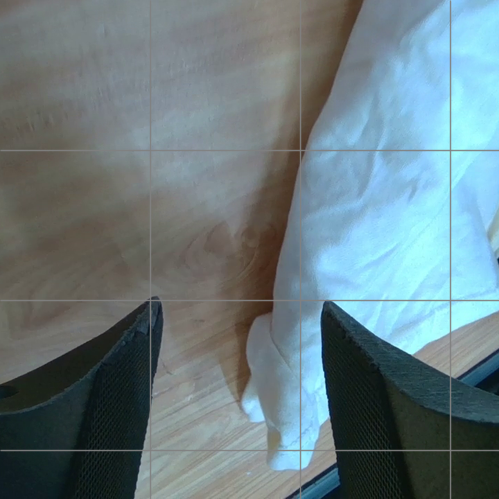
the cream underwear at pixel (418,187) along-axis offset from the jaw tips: 5.3 centimeters
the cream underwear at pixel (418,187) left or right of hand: right
